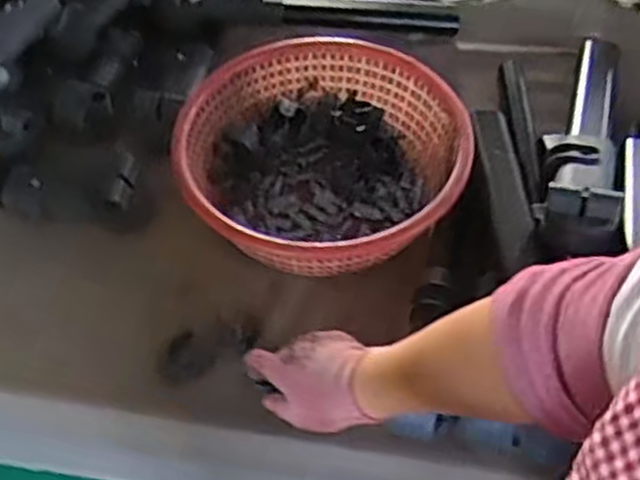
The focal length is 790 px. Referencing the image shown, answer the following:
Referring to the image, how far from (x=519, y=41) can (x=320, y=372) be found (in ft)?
1.996

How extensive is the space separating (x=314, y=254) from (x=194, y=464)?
251mm

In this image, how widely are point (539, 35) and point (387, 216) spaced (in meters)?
0.384

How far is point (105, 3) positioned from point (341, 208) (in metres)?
0.396

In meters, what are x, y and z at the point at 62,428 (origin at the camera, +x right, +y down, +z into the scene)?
(-0.250, 0.183, 0.756)

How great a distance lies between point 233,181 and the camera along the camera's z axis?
876 mm

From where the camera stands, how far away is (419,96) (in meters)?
0.894

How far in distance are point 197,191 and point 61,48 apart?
0.297 metres

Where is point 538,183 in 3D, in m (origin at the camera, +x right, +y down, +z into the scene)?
(0.220, -0.057, 0.806)

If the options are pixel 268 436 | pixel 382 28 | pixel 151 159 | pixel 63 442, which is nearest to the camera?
pixel 268 436

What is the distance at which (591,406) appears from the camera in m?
0.430

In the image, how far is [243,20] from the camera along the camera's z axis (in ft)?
3.347

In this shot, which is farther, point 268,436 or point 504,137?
point 504,137

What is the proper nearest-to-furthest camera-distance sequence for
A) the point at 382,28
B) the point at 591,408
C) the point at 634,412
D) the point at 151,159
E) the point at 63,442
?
the point at 634,412 < the point at 591,408 < the point at 63,442 < the point at 151,159 < the point at 382,28

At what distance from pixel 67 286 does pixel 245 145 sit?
24.6cm

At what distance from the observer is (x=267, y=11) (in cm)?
102.0

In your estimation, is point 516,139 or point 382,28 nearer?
point 516,139

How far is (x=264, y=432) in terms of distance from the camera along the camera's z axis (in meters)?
0.719

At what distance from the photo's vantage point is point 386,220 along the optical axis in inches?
34.12

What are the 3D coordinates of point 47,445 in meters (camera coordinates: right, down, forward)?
(-0.286, 0.216, 0.817)

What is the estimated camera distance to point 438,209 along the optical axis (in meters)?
0.769

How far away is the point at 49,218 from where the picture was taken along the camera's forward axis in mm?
844
